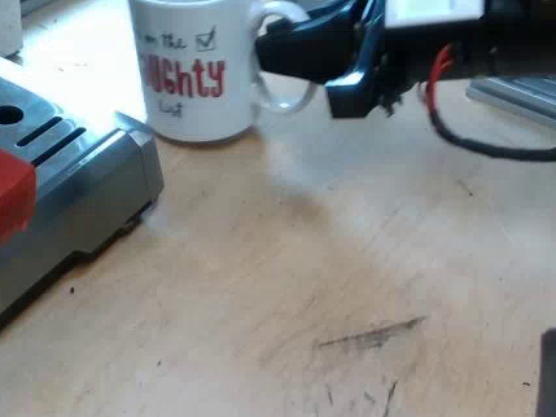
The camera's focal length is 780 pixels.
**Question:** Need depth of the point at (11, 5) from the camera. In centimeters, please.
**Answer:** About 54.4 centimeters from the camera.

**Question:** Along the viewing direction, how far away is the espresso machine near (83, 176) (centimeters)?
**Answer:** Close to 39.4 centimeters.

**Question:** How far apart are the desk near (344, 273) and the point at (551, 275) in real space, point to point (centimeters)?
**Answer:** I'd say 12.8 centimeters.

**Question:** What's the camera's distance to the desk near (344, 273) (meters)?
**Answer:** Approximately 0.450 meters.

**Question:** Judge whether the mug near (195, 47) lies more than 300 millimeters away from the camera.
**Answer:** yes

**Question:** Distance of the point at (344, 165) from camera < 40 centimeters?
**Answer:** no

